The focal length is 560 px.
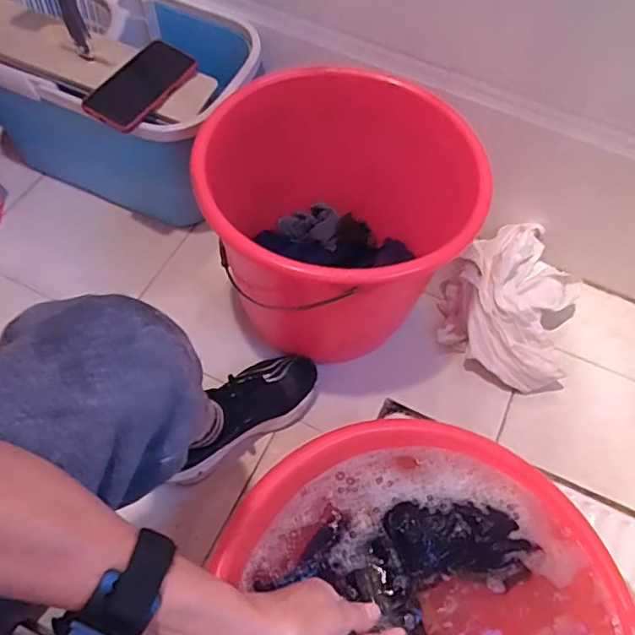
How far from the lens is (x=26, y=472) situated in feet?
0.991

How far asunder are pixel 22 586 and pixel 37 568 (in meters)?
0.015

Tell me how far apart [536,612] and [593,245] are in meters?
0.605

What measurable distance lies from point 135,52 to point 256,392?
0.522 meters

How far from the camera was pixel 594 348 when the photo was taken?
3.110 feet

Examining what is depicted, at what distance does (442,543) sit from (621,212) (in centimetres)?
59.8

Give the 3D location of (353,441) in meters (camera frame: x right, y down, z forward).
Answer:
(0.044, 0.152, 0.691)

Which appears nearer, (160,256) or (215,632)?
(215,632)

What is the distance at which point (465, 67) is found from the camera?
83.3 cm

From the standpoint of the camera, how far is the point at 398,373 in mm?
919

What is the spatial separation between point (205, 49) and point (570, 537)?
2.921 ft

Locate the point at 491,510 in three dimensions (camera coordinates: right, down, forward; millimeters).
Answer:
(211, 234, 682)

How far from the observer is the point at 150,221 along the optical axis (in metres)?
1.033

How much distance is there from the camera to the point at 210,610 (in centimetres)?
32.5

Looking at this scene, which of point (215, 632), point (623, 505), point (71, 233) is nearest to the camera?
point (215, 632)

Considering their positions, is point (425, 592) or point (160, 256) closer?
point (425, 592)

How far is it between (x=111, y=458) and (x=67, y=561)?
6.8cm

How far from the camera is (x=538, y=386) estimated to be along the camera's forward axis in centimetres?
87.3

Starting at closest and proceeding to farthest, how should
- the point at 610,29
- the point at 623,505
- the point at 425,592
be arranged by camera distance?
1. the point at 425,592
2. the point at 610,29
3. the point at 623,505

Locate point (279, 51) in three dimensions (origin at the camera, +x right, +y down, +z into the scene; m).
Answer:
(-0.059, -0.419, 0.887)

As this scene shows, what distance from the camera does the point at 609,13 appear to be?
2.414 ft

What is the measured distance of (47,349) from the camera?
337mm

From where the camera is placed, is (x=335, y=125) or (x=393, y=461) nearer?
(x=393, y=461)
